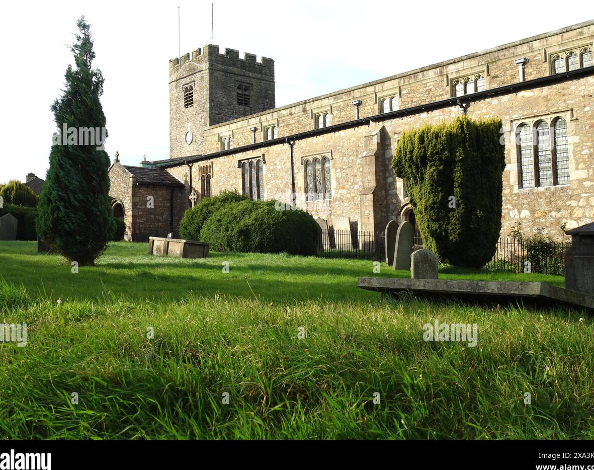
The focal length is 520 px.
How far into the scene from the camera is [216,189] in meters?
31.1

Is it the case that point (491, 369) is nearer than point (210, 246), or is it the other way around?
point (491, 369)

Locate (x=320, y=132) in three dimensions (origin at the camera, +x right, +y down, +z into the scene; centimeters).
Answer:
(111, -495, 2480)

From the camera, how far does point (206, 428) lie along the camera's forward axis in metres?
3.44

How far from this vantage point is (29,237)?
87.9ft

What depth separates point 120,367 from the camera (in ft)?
12.9

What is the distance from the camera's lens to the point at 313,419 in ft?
11.1

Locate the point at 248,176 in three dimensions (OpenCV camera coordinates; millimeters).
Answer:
(-2722, -3279, 29145)

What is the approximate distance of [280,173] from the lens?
88.7ft

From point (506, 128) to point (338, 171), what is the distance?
8.02m

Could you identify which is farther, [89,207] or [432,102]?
[432,102]

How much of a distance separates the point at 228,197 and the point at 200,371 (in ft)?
62.4

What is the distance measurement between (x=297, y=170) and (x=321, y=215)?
287 cm

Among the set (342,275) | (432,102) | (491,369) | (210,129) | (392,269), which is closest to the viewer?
(491,369)

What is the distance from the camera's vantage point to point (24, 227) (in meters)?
26.6

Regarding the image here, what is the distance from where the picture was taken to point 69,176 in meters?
13.4

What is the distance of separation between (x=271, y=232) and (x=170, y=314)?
42.9ft

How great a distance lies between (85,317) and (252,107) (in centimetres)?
3855

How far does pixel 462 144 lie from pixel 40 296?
12210mm

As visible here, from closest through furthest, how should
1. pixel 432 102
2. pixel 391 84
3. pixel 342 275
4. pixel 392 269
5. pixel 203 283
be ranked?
pixel 203 283, pixel 342 275, pixel 392 269, pixel 432 102, pixel 391 84

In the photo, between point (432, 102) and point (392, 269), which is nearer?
point (392, 269)

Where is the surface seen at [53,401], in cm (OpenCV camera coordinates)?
(-172, 117, 368)

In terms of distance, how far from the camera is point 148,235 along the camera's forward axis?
30.1m
